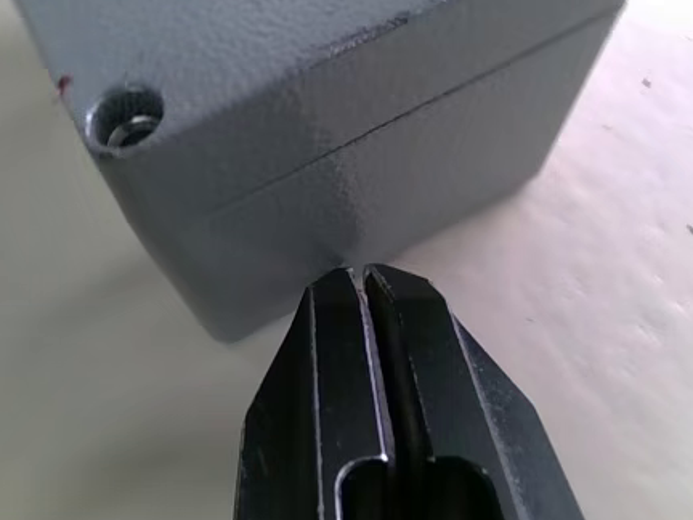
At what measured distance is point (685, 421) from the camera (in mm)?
104

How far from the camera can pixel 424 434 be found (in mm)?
62

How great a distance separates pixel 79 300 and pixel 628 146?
108mm

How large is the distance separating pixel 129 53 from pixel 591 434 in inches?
3.49

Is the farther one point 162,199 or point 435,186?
point 435,186

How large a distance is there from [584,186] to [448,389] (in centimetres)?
7.1

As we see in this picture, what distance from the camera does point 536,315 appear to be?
0.367 feet

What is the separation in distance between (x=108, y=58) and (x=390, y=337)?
0.150 feet

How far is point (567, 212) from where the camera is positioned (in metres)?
0.120

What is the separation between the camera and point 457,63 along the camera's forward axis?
0.244 feet

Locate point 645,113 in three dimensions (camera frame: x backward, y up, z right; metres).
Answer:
(-0.129, 0.030, 0.060)

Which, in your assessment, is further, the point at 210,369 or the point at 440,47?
the point at 210,369

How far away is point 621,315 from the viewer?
0.112m

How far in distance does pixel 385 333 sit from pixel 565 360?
43mm

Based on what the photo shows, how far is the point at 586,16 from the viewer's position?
80 mm

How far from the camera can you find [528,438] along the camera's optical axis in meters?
0.064

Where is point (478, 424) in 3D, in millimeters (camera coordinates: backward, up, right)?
(-63, -16, 13)

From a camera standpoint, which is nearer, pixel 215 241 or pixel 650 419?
pixel 215 241

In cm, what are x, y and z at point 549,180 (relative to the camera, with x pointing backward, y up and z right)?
(-12.3, 1.5, 3.9)

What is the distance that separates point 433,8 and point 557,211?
66 millimetres

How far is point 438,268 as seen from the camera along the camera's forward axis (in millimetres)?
116
